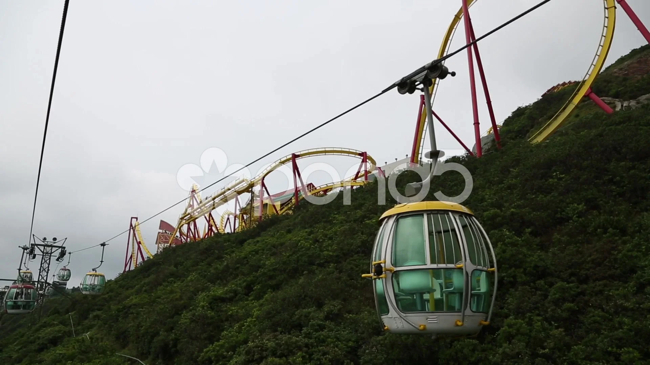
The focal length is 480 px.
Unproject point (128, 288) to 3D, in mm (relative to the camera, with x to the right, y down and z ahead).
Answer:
(-10389, 5601, 25094)

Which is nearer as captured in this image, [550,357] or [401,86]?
[401,86]

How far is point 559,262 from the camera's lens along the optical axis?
9562 millimetres

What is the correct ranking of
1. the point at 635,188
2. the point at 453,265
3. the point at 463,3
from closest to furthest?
the point at 453,265, the point at 635,188, the point at 463,3

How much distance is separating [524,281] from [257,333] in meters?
6.01

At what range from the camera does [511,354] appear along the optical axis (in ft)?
24.0

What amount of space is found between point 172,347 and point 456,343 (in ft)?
28.3

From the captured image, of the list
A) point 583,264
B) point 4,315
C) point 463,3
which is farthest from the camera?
point 4,315

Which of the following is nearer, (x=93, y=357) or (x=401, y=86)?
(x=401, y=86)

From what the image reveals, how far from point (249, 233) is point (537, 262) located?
57.3 ft

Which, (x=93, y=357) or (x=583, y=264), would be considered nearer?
(x=583, y=264)

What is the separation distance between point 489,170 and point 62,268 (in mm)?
34644

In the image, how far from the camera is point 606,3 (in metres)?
18.4

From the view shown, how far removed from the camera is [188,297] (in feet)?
53.4

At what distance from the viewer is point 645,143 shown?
12617 millimetres

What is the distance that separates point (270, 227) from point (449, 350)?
17517 millimetres

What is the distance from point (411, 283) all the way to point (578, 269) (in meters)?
5.43

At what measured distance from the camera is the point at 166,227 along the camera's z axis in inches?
1943

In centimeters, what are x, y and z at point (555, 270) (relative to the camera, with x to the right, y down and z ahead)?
(458, 176, 948)

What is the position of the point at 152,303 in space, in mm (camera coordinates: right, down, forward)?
(-6665, 4703, 18375)

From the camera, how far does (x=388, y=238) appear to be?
591cm

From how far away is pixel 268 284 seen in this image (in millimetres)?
15055

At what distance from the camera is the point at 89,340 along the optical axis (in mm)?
17578
